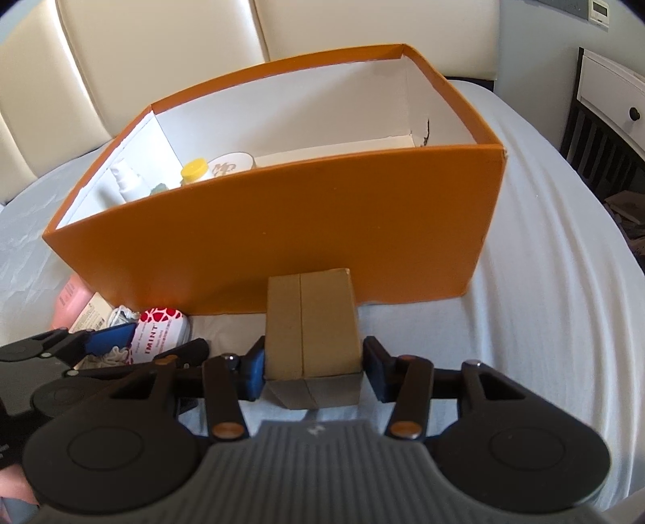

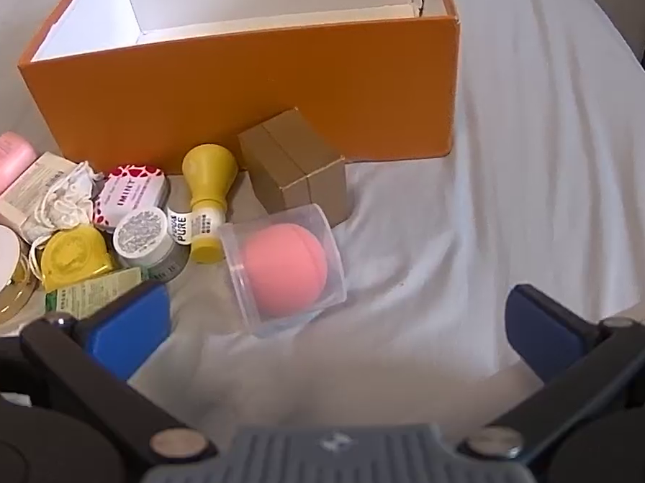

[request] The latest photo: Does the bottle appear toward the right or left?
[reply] Left
